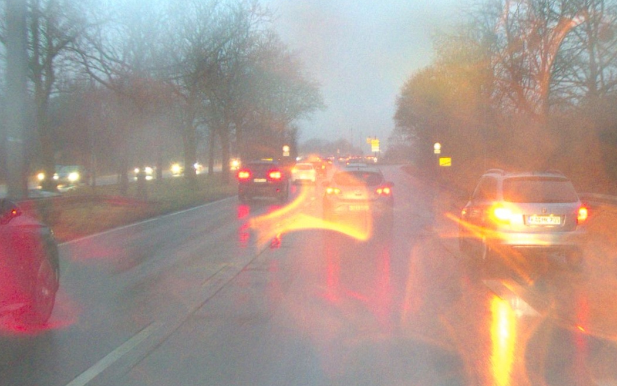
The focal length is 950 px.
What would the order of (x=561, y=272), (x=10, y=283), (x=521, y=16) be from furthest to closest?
(x=521, y=16) > (x=561, y=272) > (x=10, y=283)

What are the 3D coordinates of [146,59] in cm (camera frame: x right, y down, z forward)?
(-362, -287, 2158)

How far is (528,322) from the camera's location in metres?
14.1

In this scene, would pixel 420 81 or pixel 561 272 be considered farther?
pixel 420 81

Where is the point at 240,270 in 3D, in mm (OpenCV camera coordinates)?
(-1520, 1671, 21790)

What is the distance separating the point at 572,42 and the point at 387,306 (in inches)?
283

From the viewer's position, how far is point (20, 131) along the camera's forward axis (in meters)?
21.8

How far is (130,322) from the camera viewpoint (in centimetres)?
2155

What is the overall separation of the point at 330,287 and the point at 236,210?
270 cm

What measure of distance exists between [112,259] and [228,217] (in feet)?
8.90

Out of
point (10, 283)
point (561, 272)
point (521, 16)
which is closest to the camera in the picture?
point (10, 283)

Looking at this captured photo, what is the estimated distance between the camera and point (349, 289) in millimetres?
21787

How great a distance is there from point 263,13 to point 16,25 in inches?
217

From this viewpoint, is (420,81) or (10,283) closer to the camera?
(10,283)

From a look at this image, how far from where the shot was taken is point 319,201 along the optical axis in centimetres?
2200

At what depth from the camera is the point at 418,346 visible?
2136cm

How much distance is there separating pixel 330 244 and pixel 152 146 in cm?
453

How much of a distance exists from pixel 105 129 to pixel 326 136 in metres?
4.92

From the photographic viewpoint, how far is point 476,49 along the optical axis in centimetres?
2133

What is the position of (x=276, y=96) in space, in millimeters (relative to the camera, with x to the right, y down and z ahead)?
(-731, -2095, 21555)

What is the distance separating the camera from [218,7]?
70.3 feet

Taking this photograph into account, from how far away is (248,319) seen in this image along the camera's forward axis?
2162 cm

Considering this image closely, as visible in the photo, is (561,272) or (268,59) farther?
(268,59)
